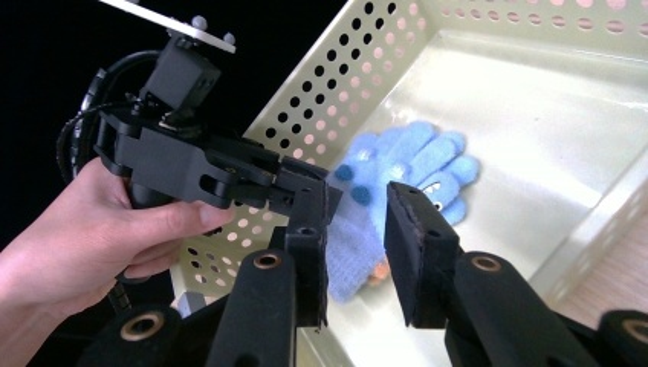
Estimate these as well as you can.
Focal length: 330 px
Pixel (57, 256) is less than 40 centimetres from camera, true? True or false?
True

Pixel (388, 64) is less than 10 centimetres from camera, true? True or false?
False

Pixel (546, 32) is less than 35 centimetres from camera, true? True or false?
True

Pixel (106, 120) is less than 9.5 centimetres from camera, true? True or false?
False

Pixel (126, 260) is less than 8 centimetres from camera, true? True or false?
False

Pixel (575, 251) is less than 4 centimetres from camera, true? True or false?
False

